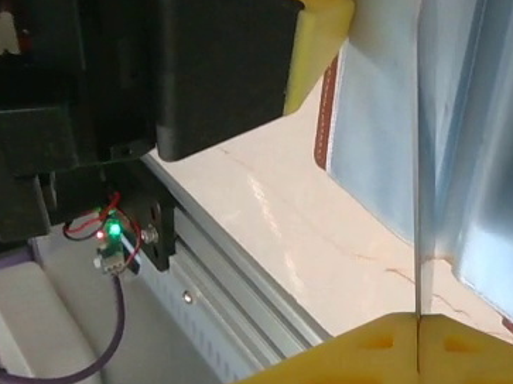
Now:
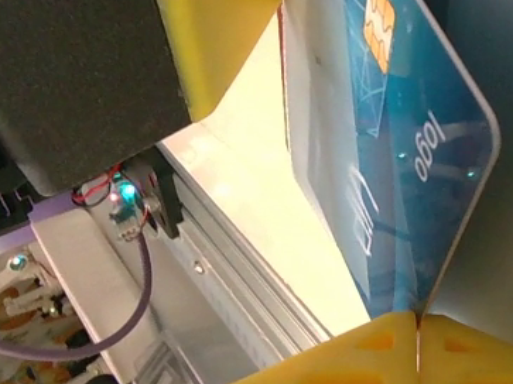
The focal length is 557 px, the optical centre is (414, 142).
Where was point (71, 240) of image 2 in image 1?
[20, 293]
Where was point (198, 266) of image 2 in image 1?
[187, 295]
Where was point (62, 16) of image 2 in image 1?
[244, 32]
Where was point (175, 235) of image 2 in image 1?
[165, 267]
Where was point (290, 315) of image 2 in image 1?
[286, 327]
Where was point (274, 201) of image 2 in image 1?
[293, 214]
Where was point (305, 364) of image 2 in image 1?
on the gripper
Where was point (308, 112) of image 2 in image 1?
[355, 125]
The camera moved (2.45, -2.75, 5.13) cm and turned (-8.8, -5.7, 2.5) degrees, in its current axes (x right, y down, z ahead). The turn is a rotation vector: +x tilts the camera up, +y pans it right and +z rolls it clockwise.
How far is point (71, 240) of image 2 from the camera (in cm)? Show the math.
Match in image 1: (20, 293)
Lens distortion: too large to triangulate
Depth: about 70.5 cm
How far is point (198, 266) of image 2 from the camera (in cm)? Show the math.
Match in image 1: (187, 295)
Lens distortion: small
Corrected for the turn = (187, 295) rotated by (8.8, 5.7, -2.5) degrees = (260, 210)
Shift in x = 260 - 198 = 62 px
Pixels from centre = 260 - 414 = -154 px
Depth = (focal length * move right - pixels from centre * move ahead) / shift = (557 * 2.45 - (-154) * 5.13) / 62 = (1364.65 - (-790.02)) / 62 = 2154.67 / 62 = 34.8 cm
